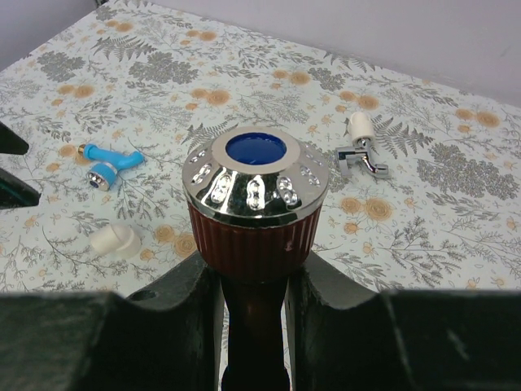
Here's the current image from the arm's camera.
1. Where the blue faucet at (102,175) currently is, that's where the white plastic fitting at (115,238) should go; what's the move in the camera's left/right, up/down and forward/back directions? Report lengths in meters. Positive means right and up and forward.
[-0.055, 0.086, 0.077]
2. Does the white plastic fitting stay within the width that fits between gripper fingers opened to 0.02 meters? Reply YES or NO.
NO.
